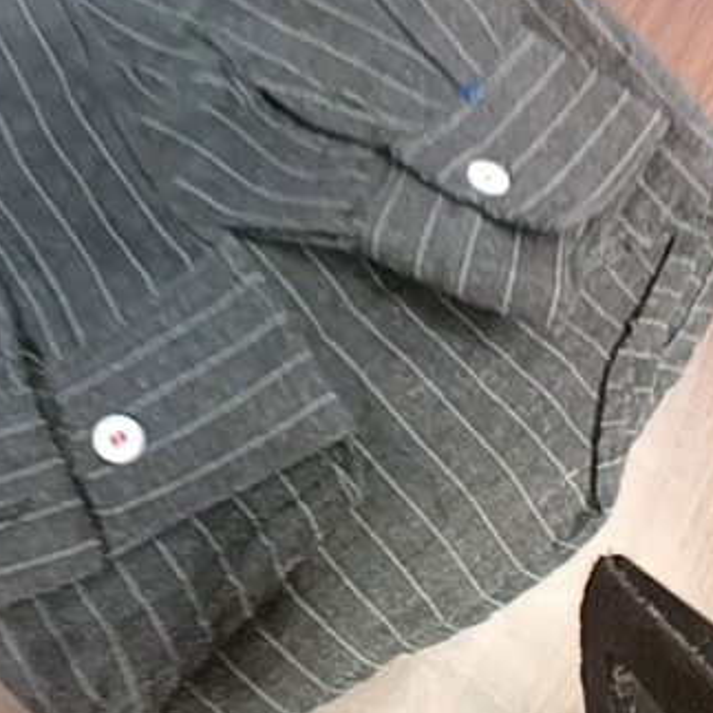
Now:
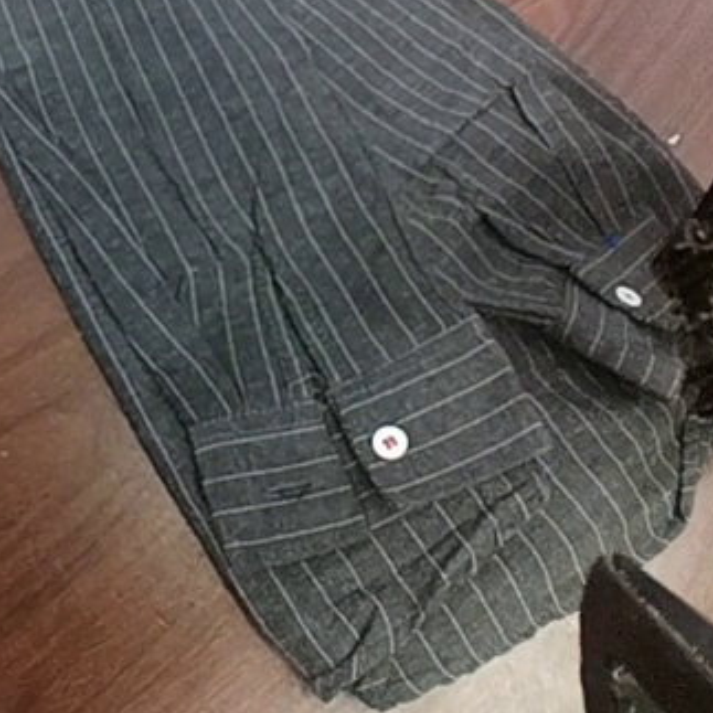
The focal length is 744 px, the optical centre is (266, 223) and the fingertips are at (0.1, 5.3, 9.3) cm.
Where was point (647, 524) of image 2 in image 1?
[541, 521]
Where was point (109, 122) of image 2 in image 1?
out of view
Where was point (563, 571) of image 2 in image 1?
[398, 599]
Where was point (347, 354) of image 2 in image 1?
[71, 316]
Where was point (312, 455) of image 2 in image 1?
[28, 462]
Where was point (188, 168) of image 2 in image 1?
out of view
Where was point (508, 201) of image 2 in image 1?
[300, 65]
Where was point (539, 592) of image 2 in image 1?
[365, 626]
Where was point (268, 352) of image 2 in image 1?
out of view
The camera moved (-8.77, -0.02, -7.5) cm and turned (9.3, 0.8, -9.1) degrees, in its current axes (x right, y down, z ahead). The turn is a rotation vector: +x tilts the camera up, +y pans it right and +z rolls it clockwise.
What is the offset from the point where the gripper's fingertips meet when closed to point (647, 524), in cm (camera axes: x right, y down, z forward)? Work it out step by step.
In image 1: (541, 521)
Lens distortion: too large to triangulate
Estimated depth ≈ 23.2 cm
Right of the camera ≈ 13.9 cm
Down from the camera ≈ 11.0 cm
From the fingertips = (right, down, depth) - fingertips = (13.9, 11.0, 23.2) - (0.1, 5.3, 9.3) = (13.8, 5.7, 13.9) cm
Between the fingers? no
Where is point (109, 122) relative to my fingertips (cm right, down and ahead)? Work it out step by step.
In image 1: out of view, so can't triangulate
Estimated depth ≈ 29.6 cm
Right of the camera ≈ -6.4 cm
Down from the camera ≈ -4.1 cm
From the fingertips = (right, down, depth) - fingertips = (-6.4, -4.1, 29.6) - (0.1, 5.3, 9.3) = (-6.5, -9.4, 20.3) cm
Between the fingers? no
